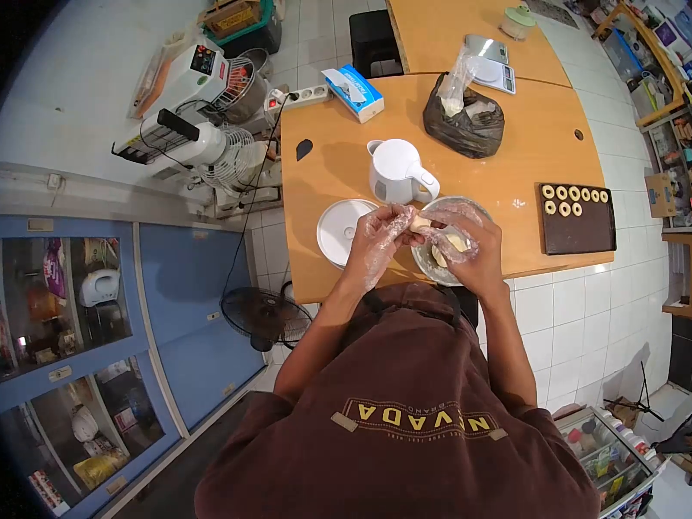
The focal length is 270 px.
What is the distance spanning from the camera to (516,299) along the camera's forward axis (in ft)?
4.391

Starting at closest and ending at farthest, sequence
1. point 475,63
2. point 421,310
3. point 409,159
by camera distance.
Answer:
point 421,310, point 409,159, point 475,63

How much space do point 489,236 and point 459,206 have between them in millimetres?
53

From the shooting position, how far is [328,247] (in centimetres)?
66.4

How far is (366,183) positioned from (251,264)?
1042 millimetres

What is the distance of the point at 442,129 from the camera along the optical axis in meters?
0.693

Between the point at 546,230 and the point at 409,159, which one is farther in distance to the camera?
the point at 546,230

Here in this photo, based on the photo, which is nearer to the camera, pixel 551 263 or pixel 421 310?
pixel 421 310

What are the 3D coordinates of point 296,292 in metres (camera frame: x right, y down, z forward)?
(-0.156, 0.101, 0.829)

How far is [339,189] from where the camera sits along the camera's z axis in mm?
807

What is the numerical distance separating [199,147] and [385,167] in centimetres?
82.5

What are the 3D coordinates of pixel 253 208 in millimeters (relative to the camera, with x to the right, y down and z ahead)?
(-591, -320, 1600)

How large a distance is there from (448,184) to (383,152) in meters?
0.284

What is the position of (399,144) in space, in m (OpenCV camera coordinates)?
(0.116, -0.263, 0.557)

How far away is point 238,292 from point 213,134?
76.0cm

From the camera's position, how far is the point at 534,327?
1.330 m

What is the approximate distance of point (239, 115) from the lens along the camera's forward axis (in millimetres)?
1259

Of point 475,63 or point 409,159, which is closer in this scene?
point 409,159

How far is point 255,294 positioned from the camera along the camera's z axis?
1.288m

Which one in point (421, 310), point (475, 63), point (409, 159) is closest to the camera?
point (421, 310)

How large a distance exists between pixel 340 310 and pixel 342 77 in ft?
2.225

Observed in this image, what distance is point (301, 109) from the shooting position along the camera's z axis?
787mm

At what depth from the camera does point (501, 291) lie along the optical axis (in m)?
0.316
